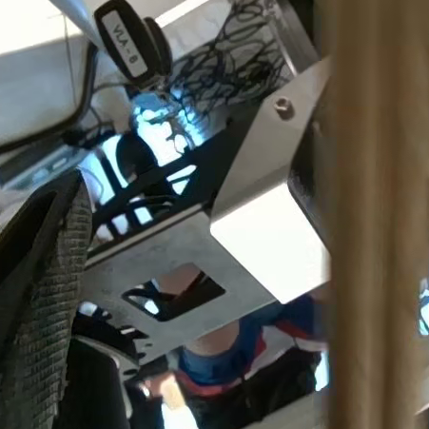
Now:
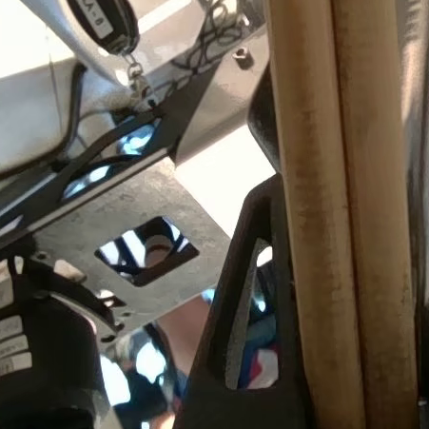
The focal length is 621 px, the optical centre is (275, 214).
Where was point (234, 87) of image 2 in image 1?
[274, 144]
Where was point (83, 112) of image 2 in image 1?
[97, 85]
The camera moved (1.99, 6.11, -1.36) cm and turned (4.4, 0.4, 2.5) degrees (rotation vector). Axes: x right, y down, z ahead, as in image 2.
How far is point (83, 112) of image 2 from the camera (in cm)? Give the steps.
Same point in image 1: (97, 85)
Lens distortion: small
Without the rotation = (97, 85) rotated by (-4.4, -0.4, -2.5) degrees = (90, 142)
Disparity in y = 142 - 112 = 30 px
Pixels from centre = 142 - 214 = -72 px
Depth = (focal length * move down - pixels from centre * move ahead) / disparity = (621 * 6.11 - (-72) * (-1.36)) / 30 = (3794.31 - 97.92) / 30 = 3696.39 / 30 = 123.2 cm
